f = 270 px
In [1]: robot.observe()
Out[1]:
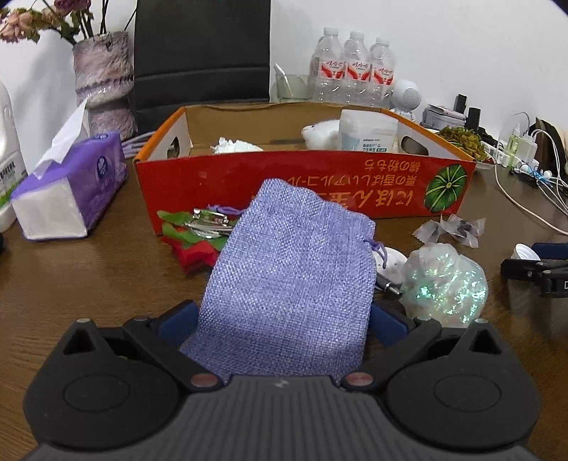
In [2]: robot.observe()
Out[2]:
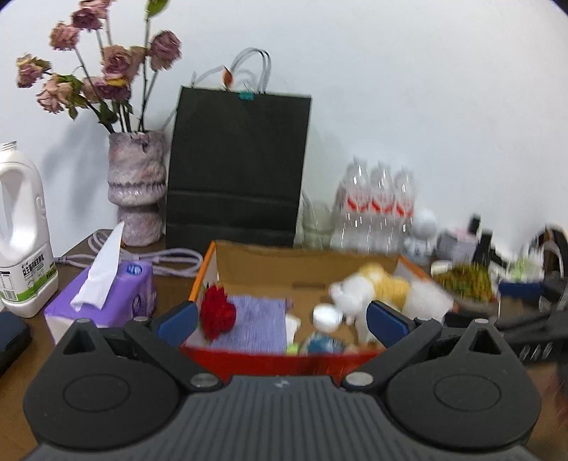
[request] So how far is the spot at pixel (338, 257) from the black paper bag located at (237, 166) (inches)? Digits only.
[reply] 9.5
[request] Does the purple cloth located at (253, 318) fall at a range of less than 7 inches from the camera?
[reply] No
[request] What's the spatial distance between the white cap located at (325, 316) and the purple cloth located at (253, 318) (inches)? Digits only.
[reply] 4.1
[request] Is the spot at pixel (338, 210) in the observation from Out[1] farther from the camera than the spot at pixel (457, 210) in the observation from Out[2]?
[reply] No
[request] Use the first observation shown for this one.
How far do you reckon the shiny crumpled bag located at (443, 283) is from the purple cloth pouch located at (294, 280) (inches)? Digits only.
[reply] 3.2
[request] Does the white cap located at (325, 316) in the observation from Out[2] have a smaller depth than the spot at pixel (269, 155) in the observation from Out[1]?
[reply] No
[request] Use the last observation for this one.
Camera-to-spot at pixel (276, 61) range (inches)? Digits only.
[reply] 19.4
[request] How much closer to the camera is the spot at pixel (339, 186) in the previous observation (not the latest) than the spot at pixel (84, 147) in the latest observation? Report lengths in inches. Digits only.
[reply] 11.9
